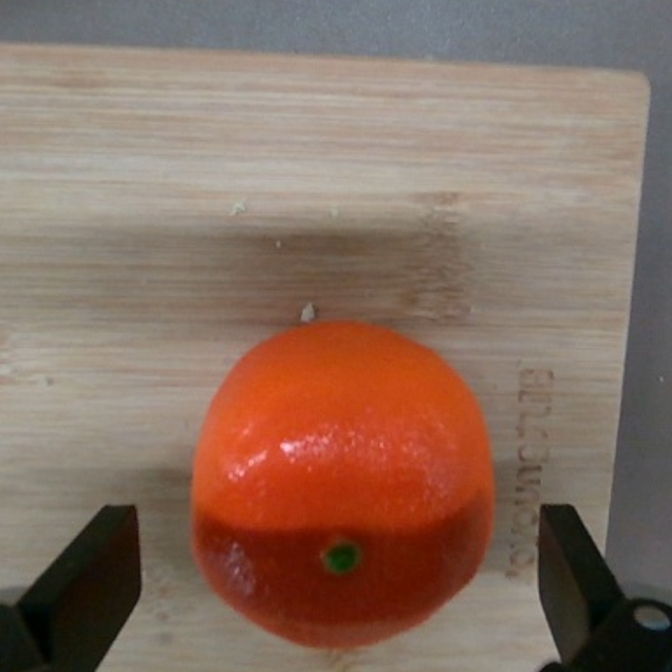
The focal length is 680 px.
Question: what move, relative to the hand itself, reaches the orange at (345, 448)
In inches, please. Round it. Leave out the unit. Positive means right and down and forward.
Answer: 0, -1, -1

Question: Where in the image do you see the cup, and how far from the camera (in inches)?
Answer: Cup not visible.

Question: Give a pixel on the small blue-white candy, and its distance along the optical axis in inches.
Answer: Not in view.

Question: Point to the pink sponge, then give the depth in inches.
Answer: Pink sponge not visible.

